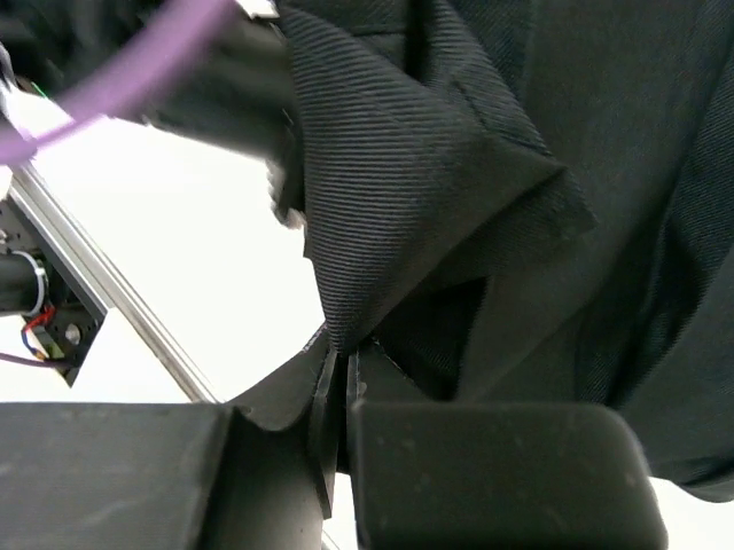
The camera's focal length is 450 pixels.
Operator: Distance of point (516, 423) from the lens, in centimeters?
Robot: roughly 3.4 cm
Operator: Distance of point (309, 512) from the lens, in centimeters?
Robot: roughly 7.4 cm
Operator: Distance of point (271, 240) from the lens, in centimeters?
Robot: roughly 33.6 cm
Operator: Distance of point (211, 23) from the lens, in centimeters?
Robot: roughly 18.7 cm
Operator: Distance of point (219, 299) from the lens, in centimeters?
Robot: roughly 36.7 cm
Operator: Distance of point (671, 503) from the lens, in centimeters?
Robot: roughly 23.6 cm
